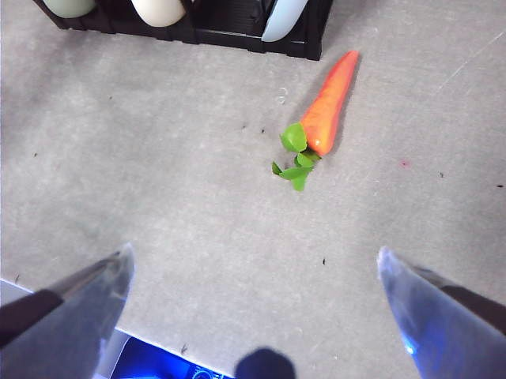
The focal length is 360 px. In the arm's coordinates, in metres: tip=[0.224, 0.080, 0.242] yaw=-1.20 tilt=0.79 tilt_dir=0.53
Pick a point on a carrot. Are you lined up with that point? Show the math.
Carrot: pixel (320, 120)
Where the gripper would land if it went straight down: (293, 310)
Offset right in the picture: about 0.035 m
Offset up in the picture: about 0.185 m
Picture right, in the arm's axes = (cos(yaw), sin(yaw)) = (cos(-1.20), sin(-1.20)) = (0.362, -0.932)
Picture up, in the arm's axes = (-sin(yaw), cos(yaw)) = (0.932, 0.362)
Move = offset right * picture right + offset up * picture up = 0.035 * (0.362, -0.932) + 0.185 * (0.932, 0.362) = (0.185, 0.034) m
Goal = tip + move = (0.224, 0.080) + (0.185, 0.034) = (0.409, 0.114) m
Length of the move = sqrt(0.185^2 + 0.034^2) = 0.188 m
Lined up (within 0.02 m)? 0.188 >= 0.02, so no
